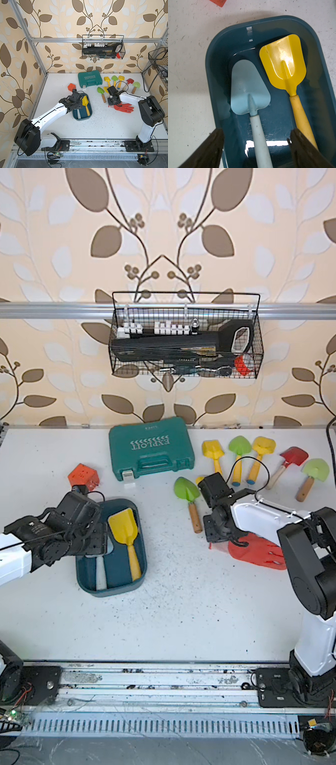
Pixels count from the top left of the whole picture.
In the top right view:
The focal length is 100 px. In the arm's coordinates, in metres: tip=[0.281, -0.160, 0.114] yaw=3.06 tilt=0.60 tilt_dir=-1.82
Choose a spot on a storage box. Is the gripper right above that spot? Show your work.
Storage box: pixel (330, 95)
Spot straight below the gripper: (251, 112)
Error right in the image ≈ 0.116 m
Error up in the image ≈ 0.028 m
Image right, in the arm's axes = (cos(yaw), sin(yaw)) = (cos(3.06), sin(3.06)) = (-0.997, 0.082)
Image up, in the arm's axes = (-sin(yaw), cos(yaw)) = (-0.082, -0.997)
Move = error right × image right + error up × image up = 0.116 × (-0.997, 0.082) + 0.028 × (-0.082, -0.997) = (-0.118, -0.018) m
Goal = tip + move = (0.281, -0.160) + (-0.118, -0.018) = (0.163, -0.178) m
Length of the move = √((-0.118)² + (-0.018)²) = 0.119 m
Lined up (within 0.02 m)? 0.119 ≥ 0.02, so no
